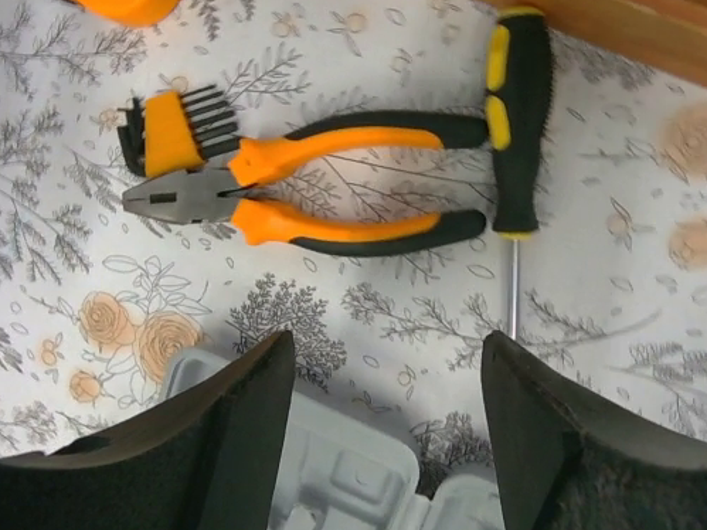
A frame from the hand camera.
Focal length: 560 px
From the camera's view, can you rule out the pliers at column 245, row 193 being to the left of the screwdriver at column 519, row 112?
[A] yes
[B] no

[B]

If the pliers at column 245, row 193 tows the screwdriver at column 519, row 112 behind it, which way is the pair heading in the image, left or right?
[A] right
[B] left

[B]

